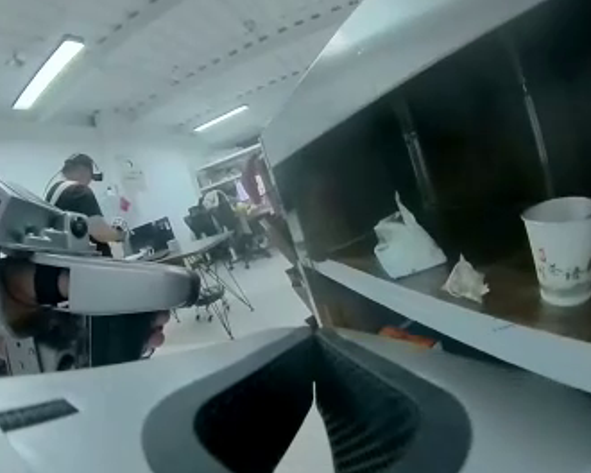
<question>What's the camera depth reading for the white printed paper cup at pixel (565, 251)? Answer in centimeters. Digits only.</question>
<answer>16</answer>
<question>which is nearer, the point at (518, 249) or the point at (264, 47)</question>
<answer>point at (518, 249)</answer>
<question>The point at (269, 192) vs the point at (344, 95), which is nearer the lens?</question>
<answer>point at (344, 95)</answer>
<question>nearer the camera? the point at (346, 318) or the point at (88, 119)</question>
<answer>point at (346, 318)</answer>
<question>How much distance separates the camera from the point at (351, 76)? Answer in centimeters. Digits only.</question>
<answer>21</answer>
